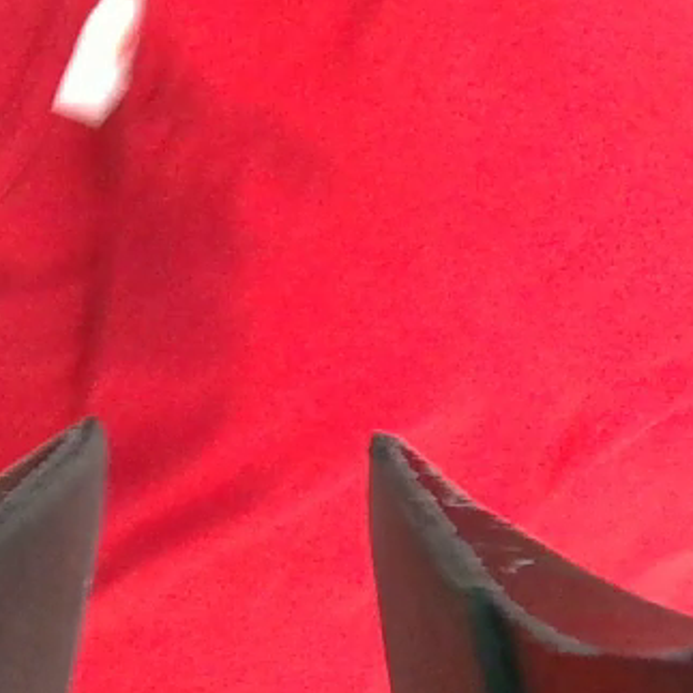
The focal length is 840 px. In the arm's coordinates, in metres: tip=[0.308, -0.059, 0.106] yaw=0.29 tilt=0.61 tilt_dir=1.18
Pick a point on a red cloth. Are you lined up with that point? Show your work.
Red cloth: at (438, 177)
Spot straight below the gripper: (110, 285)
Error right in the image ≈ 0.098 m
Error up in the image ≈ 0.023 m
Image right, in the arm's axes = (cos(yaw), sin(yaw)) = (cos(0.29), sin(0.29)) = (0.958, 0.286)
Image up, in the arm's axes = (-sin(yaw), cos(yaw)) = (-0.286, 0.958)
Move = error right * image right + error up * image up = 0.098 * (0.958, 0.286) + 0.023 * (-0.286, 0.958) = (0.087, 0.050) m
Target = tip + move = (0.308, -0.059) + (0.087, 0.050) = (0.395, -0.009) m
Distance to move = sqrt(0.087^2 + 0.050^2) = 0.100 m
Lined up (within 0.02 m)? 0.100 >= 0.02, so no
